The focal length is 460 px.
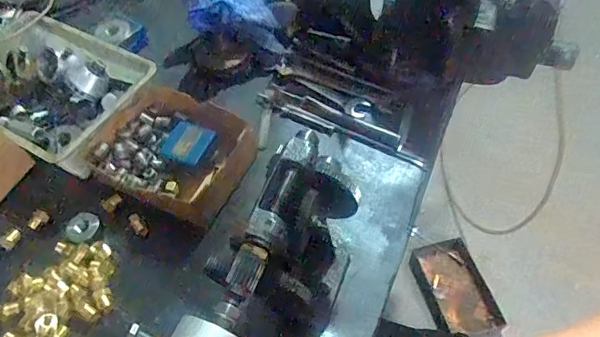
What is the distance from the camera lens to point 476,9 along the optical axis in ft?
1.749

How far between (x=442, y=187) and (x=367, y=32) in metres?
0.621

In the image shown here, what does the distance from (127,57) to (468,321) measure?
2.882 feet

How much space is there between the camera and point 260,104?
24.46 inches

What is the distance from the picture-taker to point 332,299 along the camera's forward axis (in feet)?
1.485

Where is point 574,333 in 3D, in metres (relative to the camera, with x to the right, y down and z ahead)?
(0.215, 0.130, 0.360)

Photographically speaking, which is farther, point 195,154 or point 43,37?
point 43,37

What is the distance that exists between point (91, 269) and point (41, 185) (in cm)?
13.3

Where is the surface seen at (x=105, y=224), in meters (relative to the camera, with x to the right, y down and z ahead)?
(-0.221, 0.063, 0.517)

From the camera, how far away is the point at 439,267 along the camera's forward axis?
43.29 inches

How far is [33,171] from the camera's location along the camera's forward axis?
0.536m

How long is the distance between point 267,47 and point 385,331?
40.9 cm

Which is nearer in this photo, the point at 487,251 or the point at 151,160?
the point at 151,160

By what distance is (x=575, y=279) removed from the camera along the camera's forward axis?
1.027m

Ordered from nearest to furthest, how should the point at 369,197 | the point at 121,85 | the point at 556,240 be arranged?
the point at 369,197
the point at 121,85
the point at 556,240

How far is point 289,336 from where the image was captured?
42.9 centimetres

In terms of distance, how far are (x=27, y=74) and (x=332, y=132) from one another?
41.6cm

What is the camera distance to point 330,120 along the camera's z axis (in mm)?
592

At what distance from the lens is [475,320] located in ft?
3.367

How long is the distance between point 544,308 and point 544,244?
0.468ft

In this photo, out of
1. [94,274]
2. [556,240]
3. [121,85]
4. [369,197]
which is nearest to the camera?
[94,274]

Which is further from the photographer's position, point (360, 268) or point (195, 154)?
point (195, 154)

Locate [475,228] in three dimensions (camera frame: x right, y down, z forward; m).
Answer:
(0.417, 0.143, 1.098)
